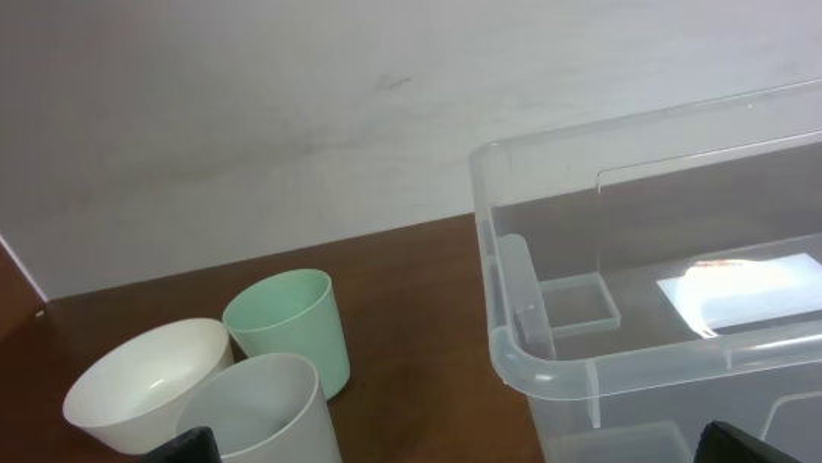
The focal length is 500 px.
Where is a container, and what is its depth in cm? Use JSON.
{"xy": [715, 234], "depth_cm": 41.9}
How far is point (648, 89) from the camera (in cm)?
56.9
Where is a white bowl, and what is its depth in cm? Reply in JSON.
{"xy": [129, 396], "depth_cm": 39.7}
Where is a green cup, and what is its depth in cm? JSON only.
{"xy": [284, 326], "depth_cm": 31.7}
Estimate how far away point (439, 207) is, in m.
0.618
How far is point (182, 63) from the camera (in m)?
0.523
